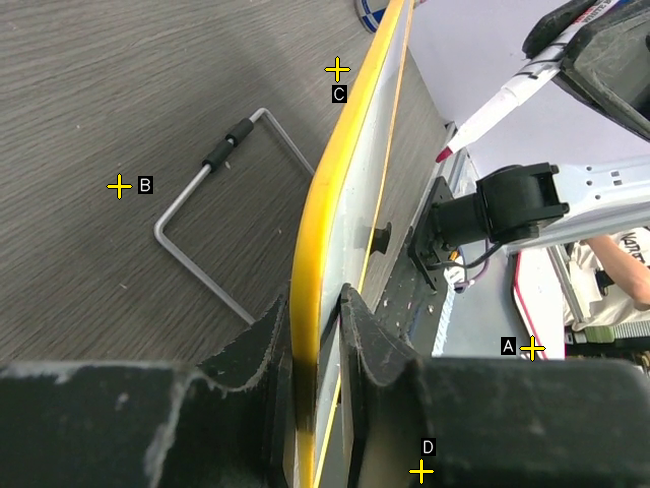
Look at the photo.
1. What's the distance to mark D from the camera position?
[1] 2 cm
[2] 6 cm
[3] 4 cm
3
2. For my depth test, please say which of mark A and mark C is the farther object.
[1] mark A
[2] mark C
1
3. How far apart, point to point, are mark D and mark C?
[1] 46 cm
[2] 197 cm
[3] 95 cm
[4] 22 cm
1
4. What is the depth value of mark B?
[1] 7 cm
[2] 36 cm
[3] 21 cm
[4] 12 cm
3
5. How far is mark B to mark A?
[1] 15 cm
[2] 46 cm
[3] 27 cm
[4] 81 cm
4
